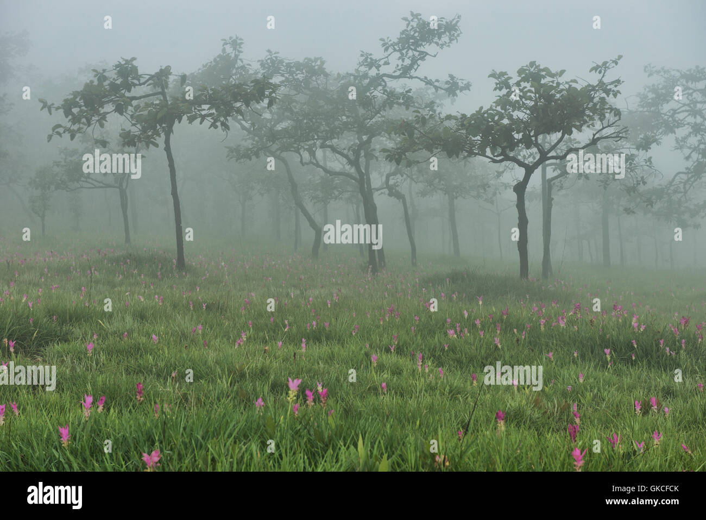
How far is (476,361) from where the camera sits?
15.2 feet

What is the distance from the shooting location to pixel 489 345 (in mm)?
5105

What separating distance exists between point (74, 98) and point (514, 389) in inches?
524

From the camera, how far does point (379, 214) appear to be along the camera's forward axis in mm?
72562

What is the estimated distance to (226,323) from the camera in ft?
18.6

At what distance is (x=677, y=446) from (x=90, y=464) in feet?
10.9

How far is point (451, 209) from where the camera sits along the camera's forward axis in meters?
32.8

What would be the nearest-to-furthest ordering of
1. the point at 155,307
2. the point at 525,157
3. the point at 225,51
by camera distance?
the point at 155,307 → the point at 525,157 → the point at 225,51

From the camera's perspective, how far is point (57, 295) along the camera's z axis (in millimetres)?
6961

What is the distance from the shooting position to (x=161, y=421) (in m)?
2.31

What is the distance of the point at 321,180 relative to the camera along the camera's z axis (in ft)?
97.0

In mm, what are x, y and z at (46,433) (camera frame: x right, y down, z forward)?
(-1713, 968, 2178)

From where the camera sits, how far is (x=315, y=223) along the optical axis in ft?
76.3

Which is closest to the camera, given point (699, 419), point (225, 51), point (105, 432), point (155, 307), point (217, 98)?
point (105, 432)

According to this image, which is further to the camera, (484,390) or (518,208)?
(518,208)

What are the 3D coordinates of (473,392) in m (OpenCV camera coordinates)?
(1.07, 1.17, 3.47)

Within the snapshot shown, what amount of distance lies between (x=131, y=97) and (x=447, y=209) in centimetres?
4407

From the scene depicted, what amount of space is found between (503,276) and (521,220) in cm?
198

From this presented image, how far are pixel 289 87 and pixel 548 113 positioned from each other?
52.6 ft

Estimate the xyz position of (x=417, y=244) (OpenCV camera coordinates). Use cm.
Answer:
(1001, -235, 6016)

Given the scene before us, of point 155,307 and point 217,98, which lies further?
point 217,98

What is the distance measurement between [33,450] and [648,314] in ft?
37.8

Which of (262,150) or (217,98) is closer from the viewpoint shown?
(217,98)
